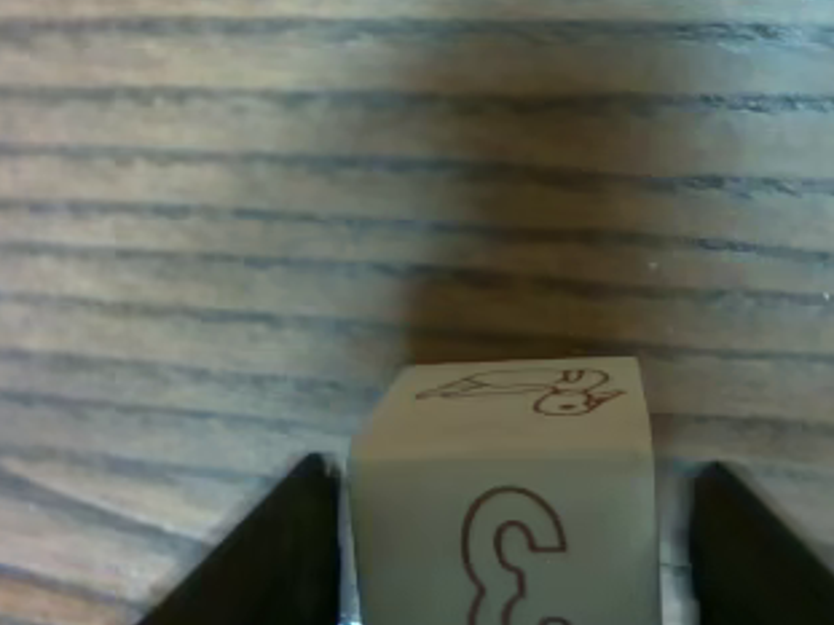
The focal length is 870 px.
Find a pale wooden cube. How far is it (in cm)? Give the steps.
Pixel: (502, 561)
Edge pixels: (350, 523), (656, 512)
Apparent span = √((656 − 350)² + (523 − 512)²) = 306 px
True span ≈ 2.8 cm
Distance = focal length × true span ÷ apparent span = 870 × 2.8 ÷ 306 = 8.0 cm
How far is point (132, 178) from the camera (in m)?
0.12
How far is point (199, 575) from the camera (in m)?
0.07
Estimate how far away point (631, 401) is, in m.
0.09
